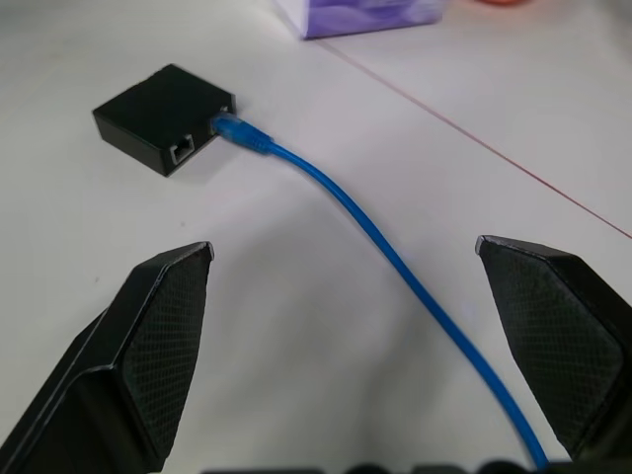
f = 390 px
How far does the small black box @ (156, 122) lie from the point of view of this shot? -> The camera is 18.6 cm from the small black box @ (156, 122).
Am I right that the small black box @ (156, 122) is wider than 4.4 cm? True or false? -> True
